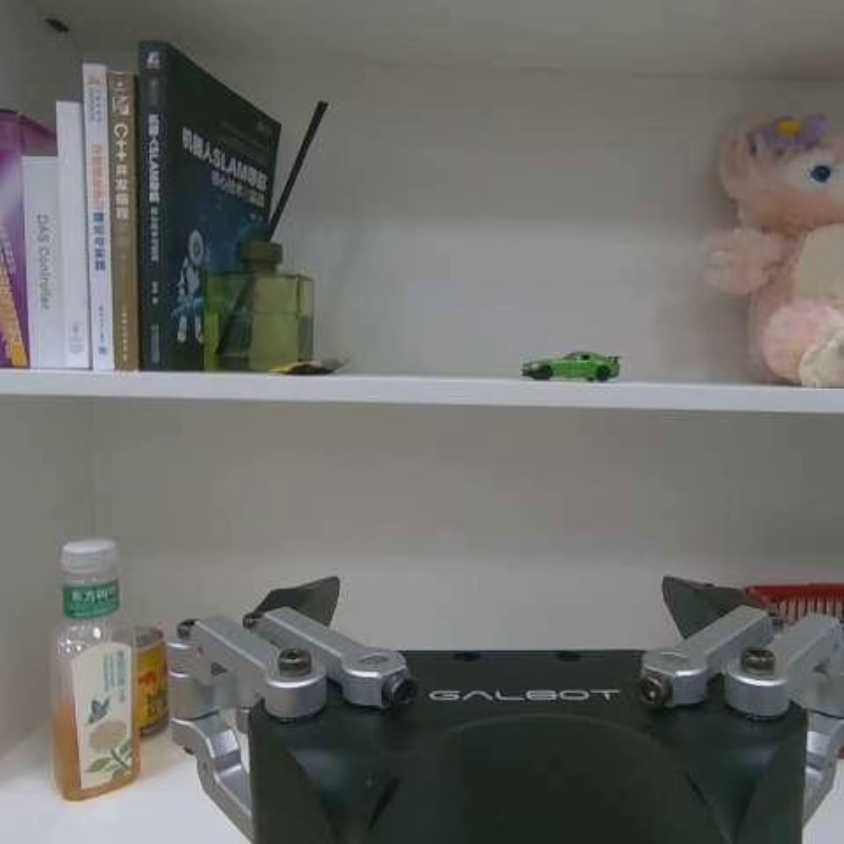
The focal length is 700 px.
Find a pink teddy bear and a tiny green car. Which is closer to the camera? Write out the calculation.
Pink teddy bear: pixel (832, 264), depth ≈ 63.6 cm
Tiny green car: pixel (570, 368), depth ≈ 57.4 cm
Compare the depths: 57.4 < 63.6
Closer to the camera: tiny green car
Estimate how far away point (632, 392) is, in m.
0.518
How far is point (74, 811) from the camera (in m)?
0.541
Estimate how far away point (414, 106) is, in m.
0.724
